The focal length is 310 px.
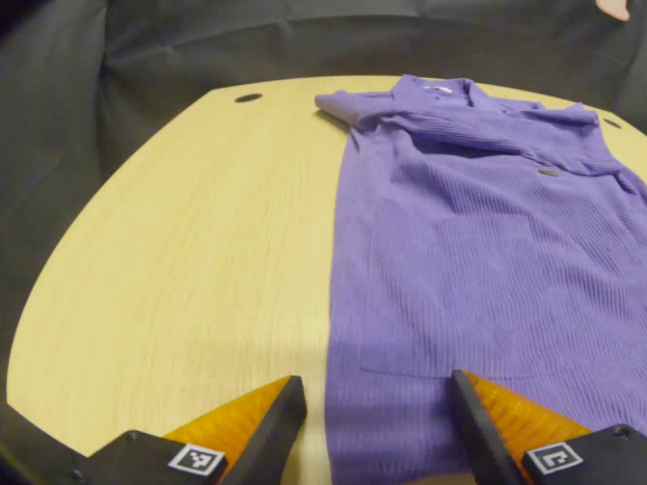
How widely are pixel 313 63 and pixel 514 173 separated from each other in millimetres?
647

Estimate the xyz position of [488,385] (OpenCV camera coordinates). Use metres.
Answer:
(0.075, 0.078, 0.116)

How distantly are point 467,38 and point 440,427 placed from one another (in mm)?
868

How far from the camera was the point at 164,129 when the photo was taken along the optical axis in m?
0.540

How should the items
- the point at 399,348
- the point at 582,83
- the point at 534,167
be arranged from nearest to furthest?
1. the point at 399,348
2. the point at 534,167
3. the point at 582,83

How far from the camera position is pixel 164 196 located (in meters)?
0.337

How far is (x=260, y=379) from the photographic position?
0.165 meters

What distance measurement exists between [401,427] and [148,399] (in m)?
0.162

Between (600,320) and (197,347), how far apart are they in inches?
11.15

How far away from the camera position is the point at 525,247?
0.204m

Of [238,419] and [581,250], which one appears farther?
[581,250]

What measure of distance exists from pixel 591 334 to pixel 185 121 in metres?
0.727

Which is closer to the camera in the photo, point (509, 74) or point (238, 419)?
point (238, 419)

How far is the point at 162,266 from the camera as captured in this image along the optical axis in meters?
0.247

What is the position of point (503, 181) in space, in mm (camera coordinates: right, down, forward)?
(179, -73, 267)

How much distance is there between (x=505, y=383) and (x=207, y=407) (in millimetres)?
177

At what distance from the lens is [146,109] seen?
31.29 inches

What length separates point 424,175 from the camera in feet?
0.905

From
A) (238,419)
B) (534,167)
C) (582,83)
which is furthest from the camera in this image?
(582,83)

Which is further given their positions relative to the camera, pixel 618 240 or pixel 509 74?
pixel 509 74

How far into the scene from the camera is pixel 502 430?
7.8cm

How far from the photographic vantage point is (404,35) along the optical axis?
0.585 metres

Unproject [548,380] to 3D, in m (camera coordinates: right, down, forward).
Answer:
(0.128, 0.093, 0.128)
